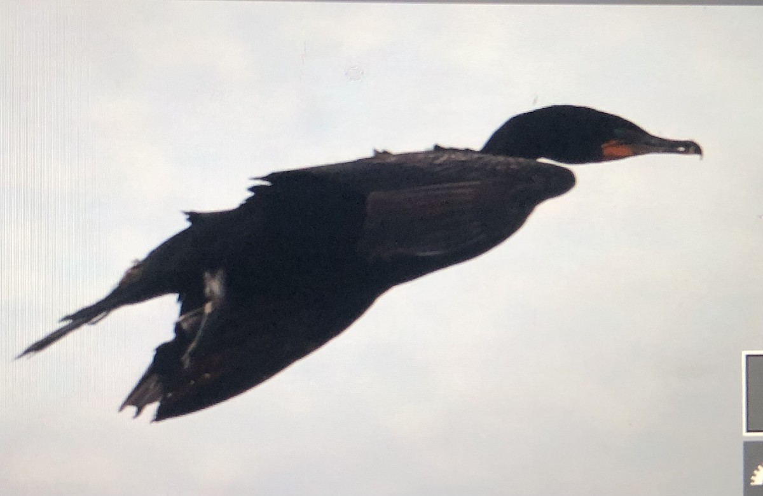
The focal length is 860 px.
[INFO] approx. length of the black bird in flight: 75.0 centimetres
[INFO] the black bird in flight distance from viewpoint: 91.7 centimetres
